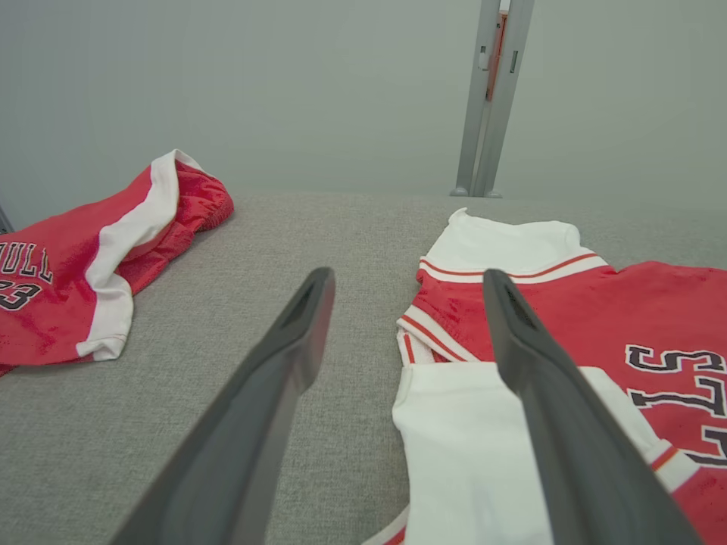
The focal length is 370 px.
- Depth-wise, which is further back, the point at (704, 390) or the point at (322, 139)? Answer in JSON.
- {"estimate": "point at (322, 139)"}
- Depth-wise, which is further back, the point at (696, 428) or the point at (706, 360)? Answer in JSON.
- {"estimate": "point at (706, 360)"}
- Depth-wise, which is further back, the point at (699, 160) or the point at (386, 409)? Answer in JSON.
- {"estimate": "point at (699, 160)"}
- Distance of the point at (57, 177) from the lens (cm)? Round it. Answer in JSON.
- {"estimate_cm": 78}
